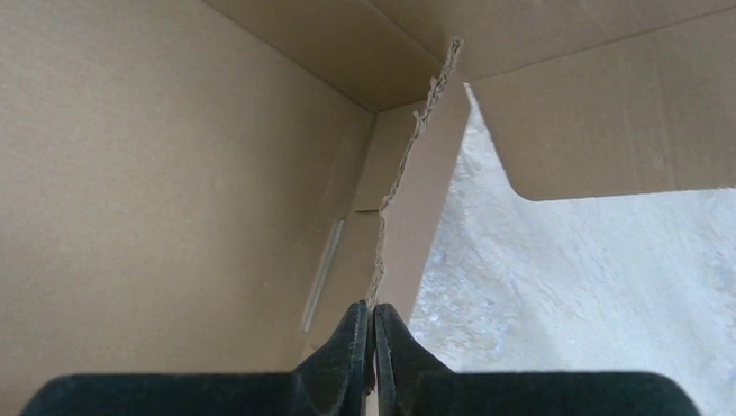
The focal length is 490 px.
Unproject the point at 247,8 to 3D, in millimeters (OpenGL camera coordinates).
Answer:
(-51, 85, -207)

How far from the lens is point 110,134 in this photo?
7.87 inches

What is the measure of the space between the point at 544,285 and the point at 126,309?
0.731 feet

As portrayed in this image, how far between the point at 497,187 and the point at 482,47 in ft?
0.39

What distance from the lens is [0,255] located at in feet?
0.61

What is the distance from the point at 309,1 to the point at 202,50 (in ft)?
0.18

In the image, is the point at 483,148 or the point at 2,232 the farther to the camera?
the point at 483,148

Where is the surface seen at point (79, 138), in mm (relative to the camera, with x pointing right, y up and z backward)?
(-115, 28, -196)

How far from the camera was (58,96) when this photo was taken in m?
0.19

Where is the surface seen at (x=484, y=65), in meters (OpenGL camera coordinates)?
(0.045, 0.054, -0.186)

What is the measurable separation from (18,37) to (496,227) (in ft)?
0.79

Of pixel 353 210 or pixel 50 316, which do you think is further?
pixel 353 210

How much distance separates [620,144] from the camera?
0.18 meters

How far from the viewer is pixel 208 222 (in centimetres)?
21.8

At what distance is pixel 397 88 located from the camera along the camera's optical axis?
22.6 centimetres

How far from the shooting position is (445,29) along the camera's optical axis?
0.18 m

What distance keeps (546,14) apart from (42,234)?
203 millimetres

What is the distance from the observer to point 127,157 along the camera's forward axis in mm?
203

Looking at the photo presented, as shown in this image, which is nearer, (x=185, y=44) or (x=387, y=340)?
(x=387, y=340)

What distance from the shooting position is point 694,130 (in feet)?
0.53

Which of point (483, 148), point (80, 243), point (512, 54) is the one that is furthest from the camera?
point (483, 148)

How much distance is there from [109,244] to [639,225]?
30.6 centimetres

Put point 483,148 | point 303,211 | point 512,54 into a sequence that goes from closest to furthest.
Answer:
point 512,54
point 303,211
point 483,148
